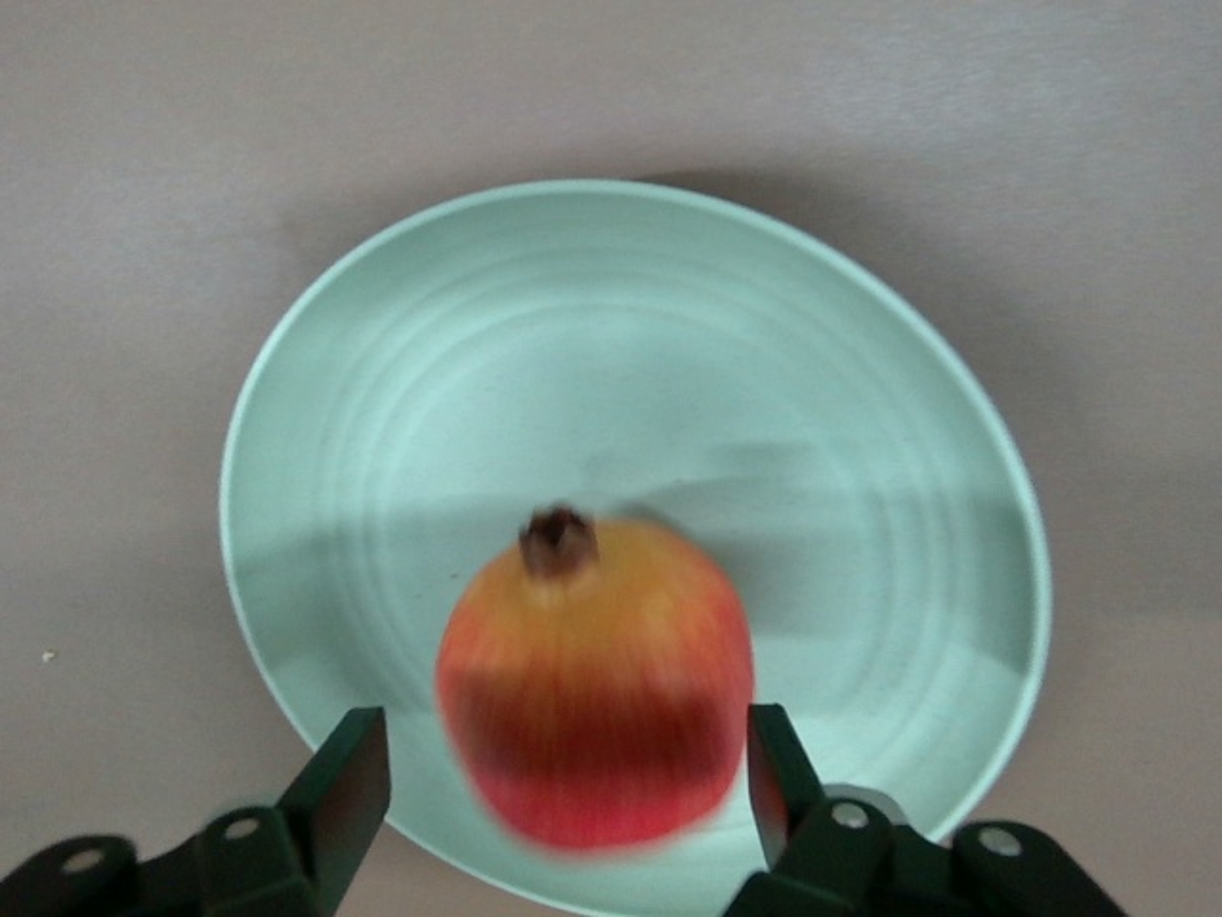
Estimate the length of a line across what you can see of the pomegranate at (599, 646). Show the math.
True span ≈ 7.8 cm
Opposite edges: (569, 853), (619, 520)
Span in the image = √((619 - 569)² + (853 - 520)²) = 337 px
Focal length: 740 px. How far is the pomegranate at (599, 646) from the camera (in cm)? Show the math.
Depth = focal length · true span / span in the image = 740 · 7.8 / 337 = 17.1 cm
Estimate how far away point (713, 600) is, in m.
0.18
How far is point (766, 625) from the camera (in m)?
0.21
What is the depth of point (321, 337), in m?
0.19
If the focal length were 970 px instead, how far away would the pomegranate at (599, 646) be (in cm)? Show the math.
Depth = focal length · true span / span in the image = 970 · 7.8 / 337 = 22.5 cm
